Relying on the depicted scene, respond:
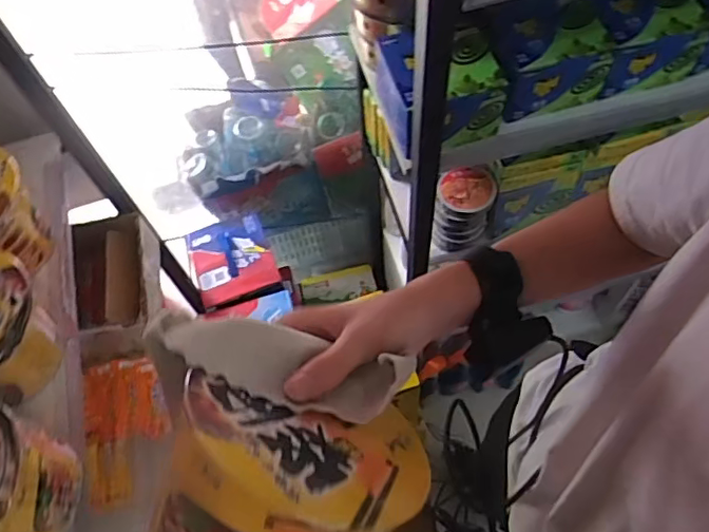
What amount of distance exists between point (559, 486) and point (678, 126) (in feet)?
1.974

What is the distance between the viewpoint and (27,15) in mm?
1784

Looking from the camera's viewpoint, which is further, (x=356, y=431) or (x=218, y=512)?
(x=356, y=431)

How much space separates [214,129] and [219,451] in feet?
3.818

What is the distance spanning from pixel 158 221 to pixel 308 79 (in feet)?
2.666

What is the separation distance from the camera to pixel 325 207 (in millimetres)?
1505

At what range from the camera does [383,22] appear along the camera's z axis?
76.9 centimetres

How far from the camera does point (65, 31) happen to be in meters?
1.834

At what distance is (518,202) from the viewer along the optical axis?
953 millimetres

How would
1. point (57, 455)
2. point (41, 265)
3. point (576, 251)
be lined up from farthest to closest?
point (41, 265) > point (57, 455) > point (576, 251)

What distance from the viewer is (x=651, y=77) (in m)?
0.789

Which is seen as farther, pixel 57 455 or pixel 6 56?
pixel 6 56

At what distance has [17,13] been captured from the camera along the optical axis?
5.835ft

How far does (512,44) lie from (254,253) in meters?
0.726

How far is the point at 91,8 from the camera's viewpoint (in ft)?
5.980

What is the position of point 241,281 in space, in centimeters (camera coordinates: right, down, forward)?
(-24.3, 3.3, 126.9)

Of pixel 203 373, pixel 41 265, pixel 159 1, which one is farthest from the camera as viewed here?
pixel 159 1

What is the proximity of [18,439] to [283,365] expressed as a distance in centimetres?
28.4

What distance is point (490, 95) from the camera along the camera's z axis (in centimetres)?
72.3

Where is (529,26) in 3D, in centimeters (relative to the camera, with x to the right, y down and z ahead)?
(22.3, -30.5, 75.5)

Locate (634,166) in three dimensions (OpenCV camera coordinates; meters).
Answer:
(0.208, -0.074, 0.440)

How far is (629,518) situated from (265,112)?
1.097 metres

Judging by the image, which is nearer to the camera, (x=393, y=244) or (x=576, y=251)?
(x=576, y=251)
